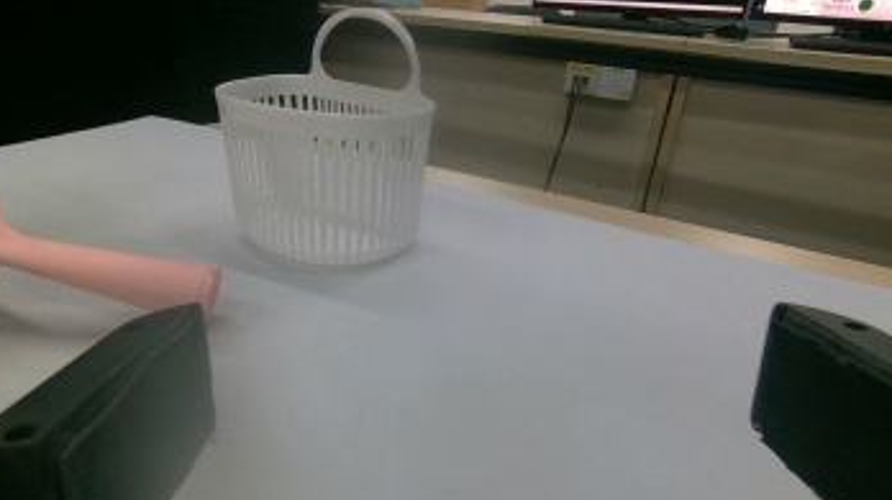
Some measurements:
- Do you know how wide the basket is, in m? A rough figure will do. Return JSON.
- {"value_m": 0.12}
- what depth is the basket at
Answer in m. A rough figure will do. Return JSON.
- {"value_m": 0.30}
